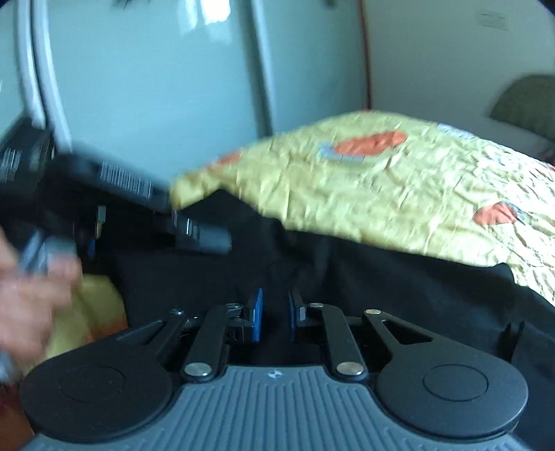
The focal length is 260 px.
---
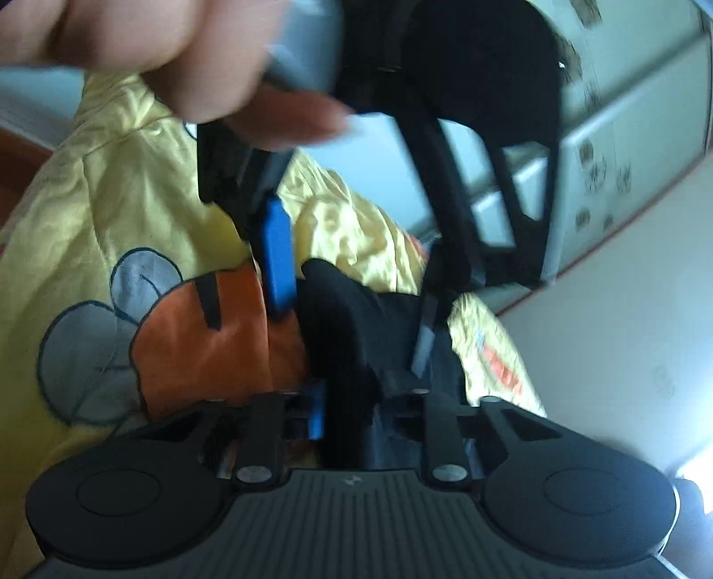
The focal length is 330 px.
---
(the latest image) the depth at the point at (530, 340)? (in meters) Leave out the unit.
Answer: 1.448
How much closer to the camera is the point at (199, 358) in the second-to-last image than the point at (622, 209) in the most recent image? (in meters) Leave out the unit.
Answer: 1.102
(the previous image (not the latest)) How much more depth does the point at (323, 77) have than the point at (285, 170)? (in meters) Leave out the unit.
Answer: 0.754
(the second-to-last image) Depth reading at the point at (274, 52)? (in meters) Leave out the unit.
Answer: 0.894
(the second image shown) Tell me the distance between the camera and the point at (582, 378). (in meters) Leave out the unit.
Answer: 1.221
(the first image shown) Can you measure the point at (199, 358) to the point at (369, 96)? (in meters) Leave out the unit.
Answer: 1.651
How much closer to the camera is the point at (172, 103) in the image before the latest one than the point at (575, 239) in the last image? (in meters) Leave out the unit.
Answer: 0.552
